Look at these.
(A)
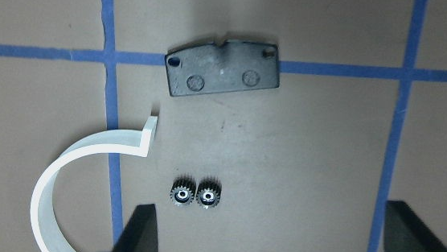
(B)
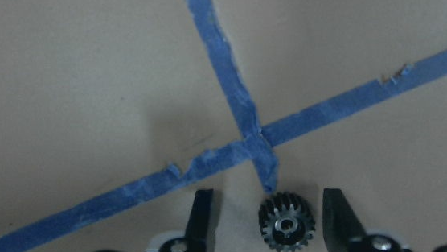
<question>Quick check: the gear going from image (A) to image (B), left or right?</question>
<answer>right</answer>
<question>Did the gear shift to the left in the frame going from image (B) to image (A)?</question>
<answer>yes</answer>
